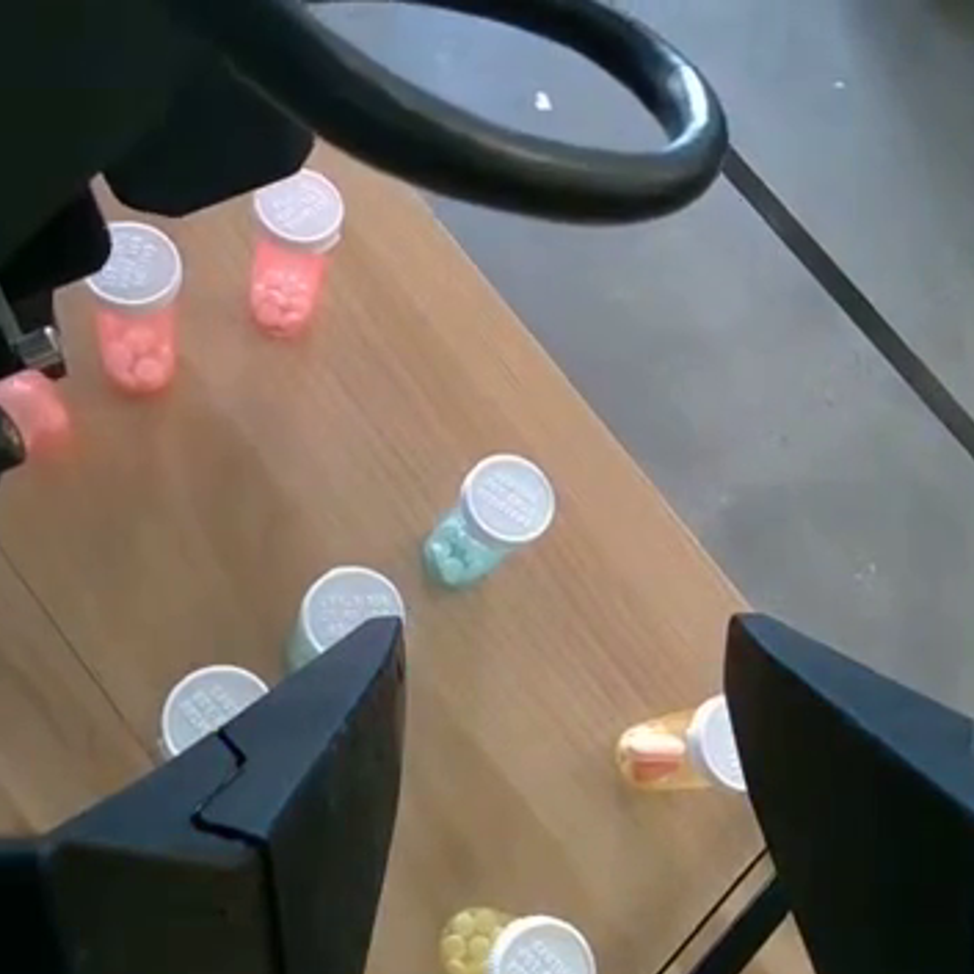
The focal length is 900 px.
Query: Estimate the left/right move needed to align the gripper with the white cap at pixel 296,202.
Result: left by 70 millimetres
Query: Sideways, where's the bottle at pixel 498,520 compared to the fingertips?
Result: left by 10 millimetres
Query: what is distance of the white cap at pixel 296,202 to the camera
Result: 267 millimetres
Query: Along the gripper's axis, how far is the bottle at pixel 498,520 ahead of the jaws?
Result: 138 millimetres
Query: Where is the white cap at pixel 296,202 vertically relative to where my hand is pointing, in the wrist camera image?
Result: up by 45 millimetres
